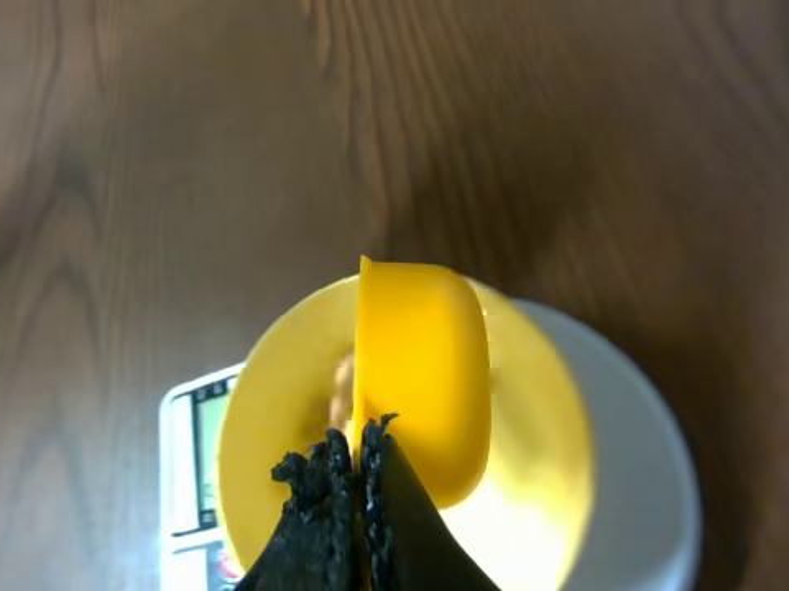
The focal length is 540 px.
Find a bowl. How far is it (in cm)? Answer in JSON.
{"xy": [272, 409], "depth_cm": 20.1}
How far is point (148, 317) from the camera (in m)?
0.327
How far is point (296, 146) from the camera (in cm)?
34.4
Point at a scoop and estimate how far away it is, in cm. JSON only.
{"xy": [426, 378], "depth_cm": 11.7}
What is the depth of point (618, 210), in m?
0.255
